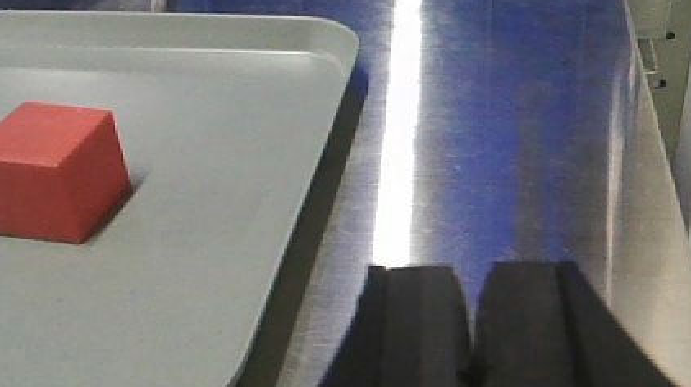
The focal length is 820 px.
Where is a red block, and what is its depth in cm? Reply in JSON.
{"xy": [50, 174], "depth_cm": 27.3}
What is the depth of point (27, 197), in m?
0.281
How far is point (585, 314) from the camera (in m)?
0.098
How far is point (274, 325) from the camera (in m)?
0.260
